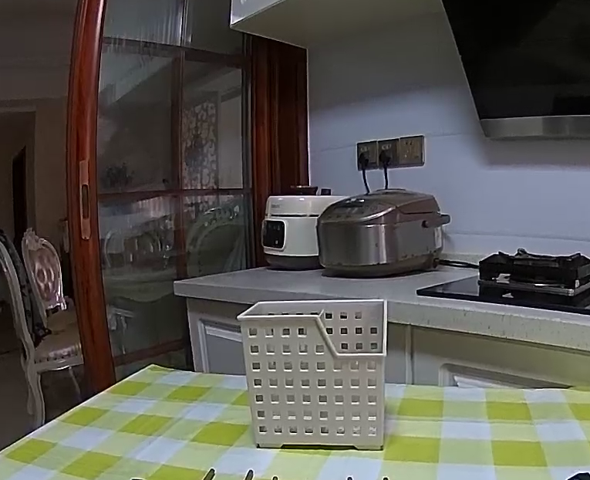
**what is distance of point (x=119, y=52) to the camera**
138.3 centimeters

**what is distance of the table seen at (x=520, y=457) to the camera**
40.7 centimeters

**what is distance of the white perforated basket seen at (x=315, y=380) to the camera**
46.3 centimeters

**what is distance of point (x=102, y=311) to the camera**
132.2 centimeters

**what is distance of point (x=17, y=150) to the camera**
515.7 centimeters

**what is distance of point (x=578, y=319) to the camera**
60.3 centimeters

